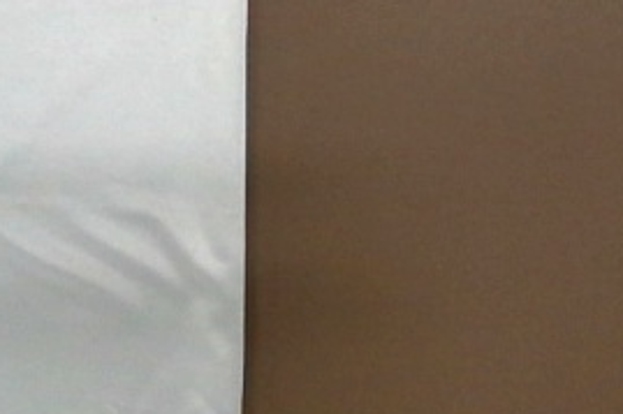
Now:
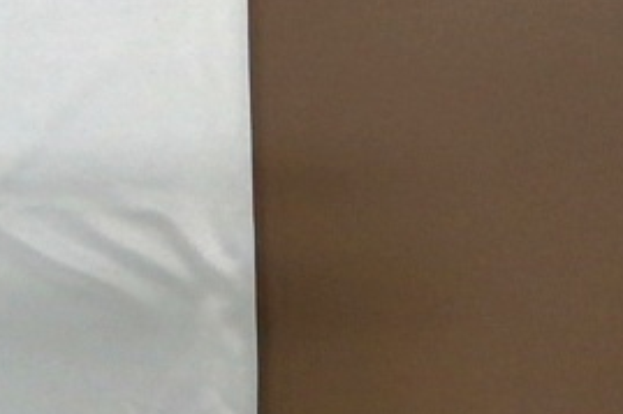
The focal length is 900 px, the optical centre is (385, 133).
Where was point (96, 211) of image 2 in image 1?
[85, 210]
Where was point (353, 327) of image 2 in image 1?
[340, 333]
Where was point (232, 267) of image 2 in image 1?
[222, 270]
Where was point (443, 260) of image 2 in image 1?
[432, 268]
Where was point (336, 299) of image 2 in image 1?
[325, 305]
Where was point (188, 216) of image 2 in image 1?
[179, 218]
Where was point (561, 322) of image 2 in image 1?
[546, 332]
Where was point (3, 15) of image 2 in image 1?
out of view
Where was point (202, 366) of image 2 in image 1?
[187, 369]
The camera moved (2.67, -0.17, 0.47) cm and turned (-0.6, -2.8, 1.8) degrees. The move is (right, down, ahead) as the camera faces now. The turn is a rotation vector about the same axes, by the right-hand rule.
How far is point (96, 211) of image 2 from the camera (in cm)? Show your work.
Same point in image 1: (85, 210)
Lens distortion: small
With the camera's turn undone = (85, 210) rotated by (0.6, 2.8, -1.8) degrees = (136, 208)
Disparity in x = 136 − 96 = 40 px
Pixels from centre = 136 − 385 = -249 px
Depth = (focal length × move right − pixels from centre × move ahead) / disparity = (900 × 2.67 − (-249) × 0.47) / 40 = (2403 − (-117.03)) / 40 = 2520.03 / 40 = 63.0 cm
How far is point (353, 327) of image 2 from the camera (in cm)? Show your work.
Same point in image 1: (340, 333)
Lens distortion: small
With the camera's turn undone = (340, 333) rotated by (0.6, 2.8, -1.8) degrees = (390, 324)
Disparity in x = 390 − 353 = 37 px
Pixels from centre = 390 − 385 = 5 px
Depth = (focal length × move right − pixels from centre × move ahead) / disparity = (900 × 2.67 − 5 × 0.47) / 37 = (2403 − 2.35) / 37 = 2400.65 / 37 = 64.9 cm
